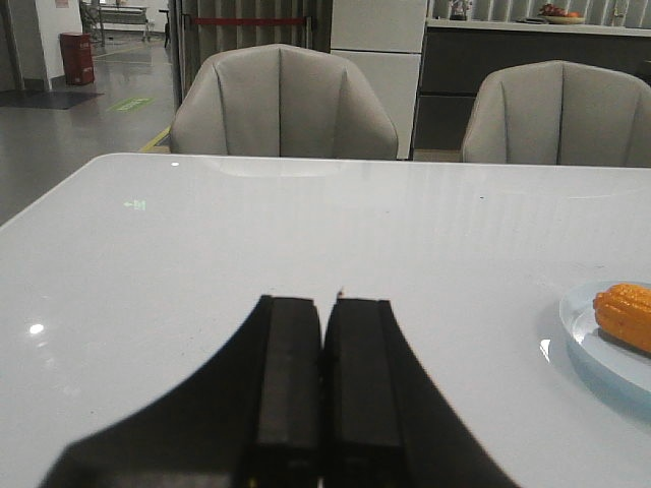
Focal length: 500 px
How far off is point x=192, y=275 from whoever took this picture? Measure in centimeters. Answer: 50.6 centimeters
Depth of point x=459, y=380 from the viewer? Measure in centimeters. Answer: 38.0 centimeters
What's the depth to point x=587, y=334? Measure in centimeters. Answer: 43.8 centimeters
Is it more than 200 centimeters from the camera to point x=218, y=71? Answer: No
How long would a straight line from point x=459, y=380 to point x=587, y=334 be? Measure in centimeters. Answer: 14.1 centimeters
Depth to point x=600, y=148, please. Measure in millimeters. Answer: 1070 millimeters
